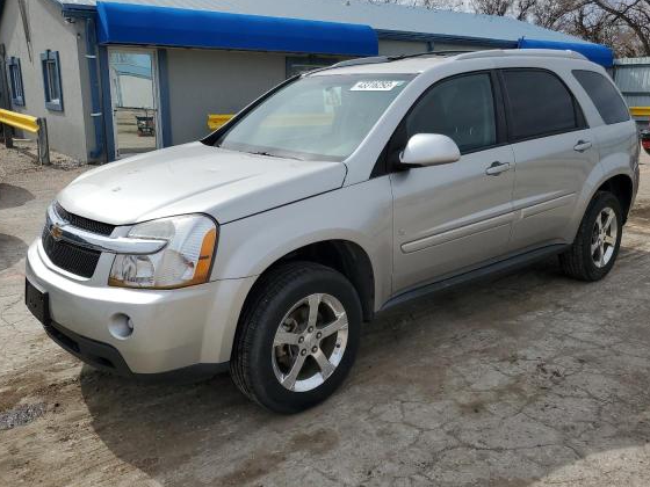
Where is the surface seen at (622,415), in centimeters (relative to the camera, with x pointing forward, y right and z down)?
(313, 154, 89)

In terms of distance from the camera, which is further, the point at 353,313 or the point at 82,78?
the point at 82,78

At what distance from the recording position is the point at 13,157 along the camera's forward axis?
13.1 m

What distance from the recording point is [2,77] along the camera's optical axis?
18.5 metres

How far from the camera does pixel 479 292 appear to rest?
4.94m

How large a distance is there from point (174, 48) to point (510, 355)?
11.2m

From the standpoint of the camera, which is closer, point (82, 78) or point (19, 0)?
point (82, 78)

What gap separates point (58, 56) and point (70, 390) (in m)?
11.6

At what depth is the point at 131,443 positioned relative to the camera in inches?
116

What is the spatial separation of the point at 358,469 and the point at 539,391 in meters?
1.25

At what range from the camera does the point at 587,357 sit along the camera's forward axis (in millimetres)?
3775

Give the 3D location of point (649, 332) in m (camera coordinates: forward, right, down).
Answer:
(4.16, 2.24, 0.61)

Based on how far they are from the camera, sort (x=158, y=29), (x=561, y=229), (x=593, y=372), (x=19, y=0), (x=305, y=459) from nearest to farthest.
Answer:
1. (x=305, y=459)
2. (x=593, y=372)
3. (x=561, y=229)
4. (x=158, y=29)
5. (x=19, y=0)

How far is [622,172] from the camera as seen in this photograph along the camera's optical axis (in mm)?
5027

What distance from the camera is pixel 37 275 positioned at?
3.07 metres

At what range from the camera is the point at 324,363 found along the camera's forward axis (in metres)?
3.20

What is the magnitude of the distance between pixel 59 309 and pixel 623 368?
3.20 meters

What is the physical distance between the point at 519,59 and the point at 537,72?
23cm

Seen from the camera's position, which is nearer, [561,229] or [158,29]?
[561,229]

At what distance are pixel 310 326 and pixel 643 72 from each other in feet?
75.9

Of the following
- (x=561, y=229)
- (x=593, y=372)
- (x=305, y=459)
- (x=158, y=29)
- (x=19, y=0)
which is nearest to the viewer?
(x=305, y=459)

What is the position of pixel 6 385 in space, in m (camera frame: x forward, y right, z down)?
(3.50, -1.86, 0.83)

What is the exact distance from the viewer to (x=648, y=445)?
2.87 meters
